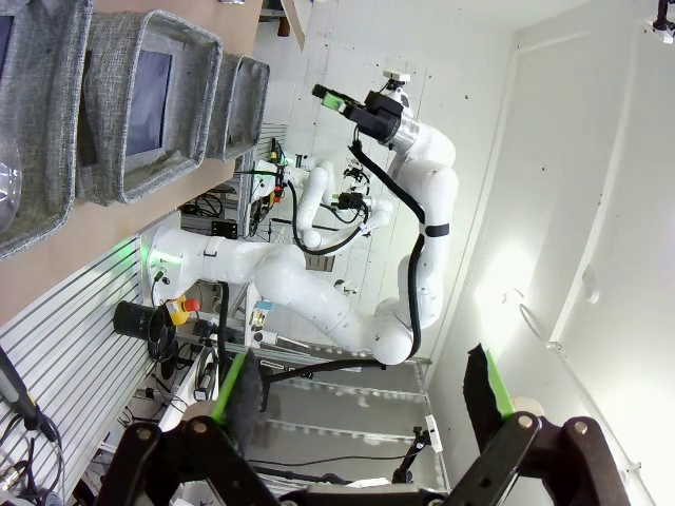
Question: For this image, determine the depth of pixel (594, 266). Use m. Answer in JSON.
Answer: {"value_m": 1.8}

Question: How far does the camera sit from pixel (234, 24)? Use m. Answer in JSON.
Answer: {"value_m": 0.8}

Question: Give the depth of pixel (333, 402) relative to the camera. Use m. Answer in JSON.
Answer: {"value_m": 3.6}

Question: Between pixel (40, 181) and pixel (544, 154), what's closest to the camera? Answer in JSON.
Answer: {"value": "pixel (40, 181)"}

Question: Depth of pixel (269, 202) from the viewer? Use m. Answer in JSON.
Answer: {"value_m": 2.2}

